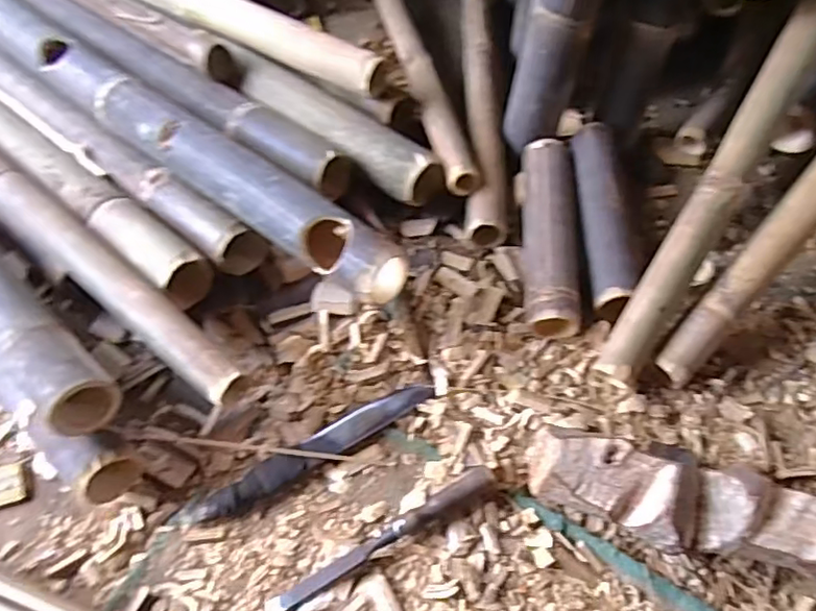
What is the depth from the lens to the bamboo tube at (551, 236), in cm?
74.5
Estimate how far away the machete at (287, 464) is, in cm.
64.6
